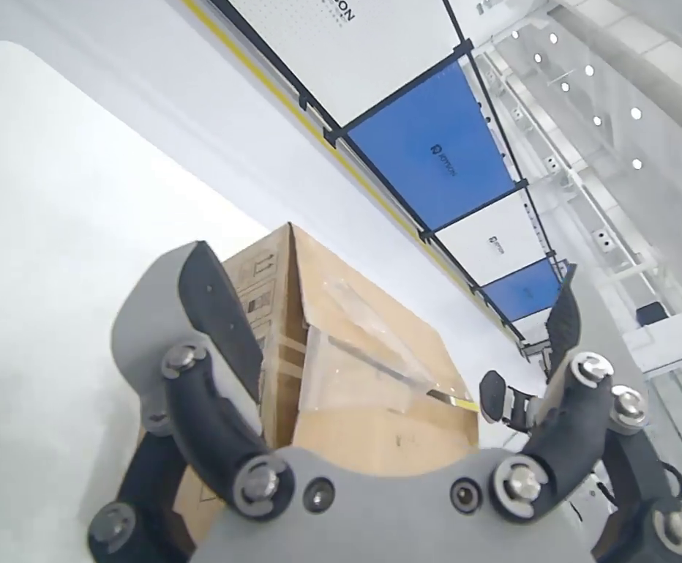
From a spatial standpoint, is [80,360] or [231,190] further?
[231,190]

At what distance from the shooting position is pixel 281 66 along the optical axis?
6.799 feet

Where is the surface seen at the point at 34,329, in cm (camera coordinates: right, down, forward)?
(-23.3, 3.6, 29.1)

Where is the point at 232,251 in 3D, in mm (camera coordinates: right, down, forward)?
(-143, -41, 484)

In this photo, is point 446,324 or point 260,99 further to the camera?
point 446,324

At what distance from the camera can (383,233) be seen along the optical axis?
104.23 inches

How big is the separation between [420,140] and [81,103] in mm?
2407

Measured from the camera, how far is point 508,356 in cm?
432.3

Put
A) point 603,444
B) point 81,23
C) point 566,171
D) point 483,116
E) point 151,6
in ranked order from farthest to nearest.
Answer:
point 566,171 → point 483,116 → point 151,6 → point 81,23 → point 603,444

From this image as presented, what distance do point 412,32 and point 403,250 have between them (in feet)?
5.07

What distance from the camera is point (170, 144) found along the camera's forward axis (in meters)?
1.31

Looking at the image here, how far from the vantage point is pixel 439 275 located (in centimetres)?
333.0

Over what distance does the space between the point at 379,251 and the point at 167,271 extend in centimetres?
238.6

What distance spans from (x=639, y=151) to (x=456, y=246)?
4.43 meters

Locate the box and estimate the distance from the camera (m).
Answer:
(356, 368), 0.288 m

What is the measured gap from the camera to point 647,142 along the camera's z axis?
4.63 m

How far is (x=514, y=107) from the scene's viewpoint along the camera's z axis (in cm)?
560.7

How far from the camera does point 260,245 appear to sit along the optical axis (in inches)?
13.20
